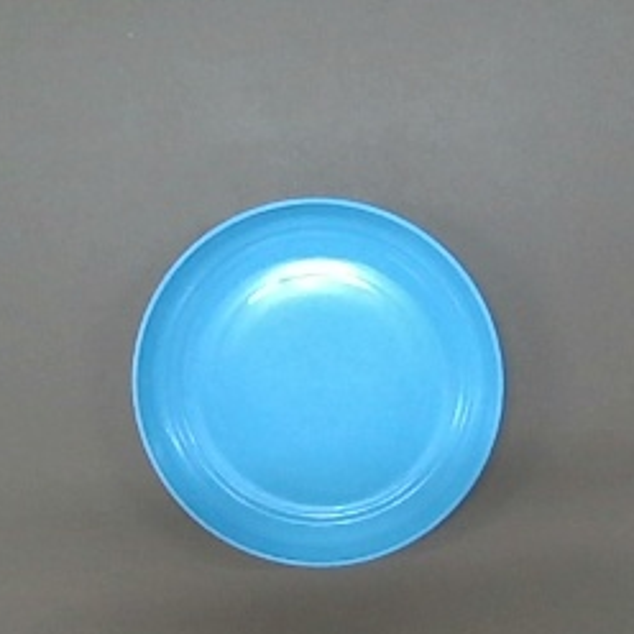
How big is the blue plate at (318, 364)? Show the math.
Physical span ≈ 19.9 cm
Edge pixels: (134, 383), (502, 383)
Span in pixels = 502 − 134 = 368 px
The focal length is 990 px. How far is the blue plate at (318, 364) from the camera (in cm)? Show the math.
Distance from the camera = focal length × physical span / span in pixels = 990 × 19.9 / 368 = 53.5 cm
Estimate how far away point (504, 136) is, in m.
0.538
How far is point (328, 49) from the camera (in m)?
0.537
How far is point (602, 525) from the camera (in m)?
0.559
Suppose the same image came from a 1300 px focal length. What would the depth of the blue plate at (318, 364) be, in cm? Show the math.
Distance from the camera = focal length × physical span / span in pixels = 1300 × 19.9 / 368 = 70.3 cm
